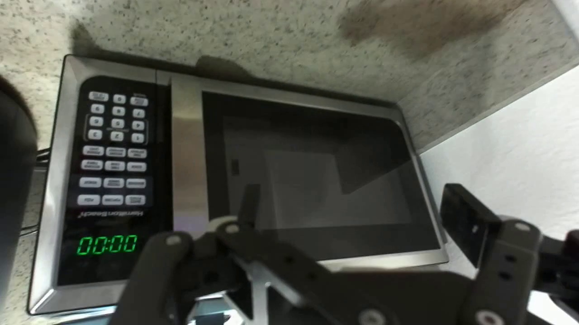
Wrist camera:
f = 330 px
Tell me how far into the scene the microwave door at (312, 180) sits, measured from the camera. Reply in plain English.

In camera coordinates, the microwave door at (312, 180) has a depth of 42.1 cm.

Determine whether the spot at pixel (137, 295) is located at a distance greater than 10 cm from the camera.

No

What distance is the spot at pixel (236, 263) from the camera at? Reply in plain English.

Along the camera's viewing axis, the spot at pixel (236, 263) is 10.6 cm out.

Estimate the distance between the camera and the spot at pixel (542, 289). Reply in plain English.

From where the picture was taken, the spot at pixel (542, 289) is about 11.4 cm away.

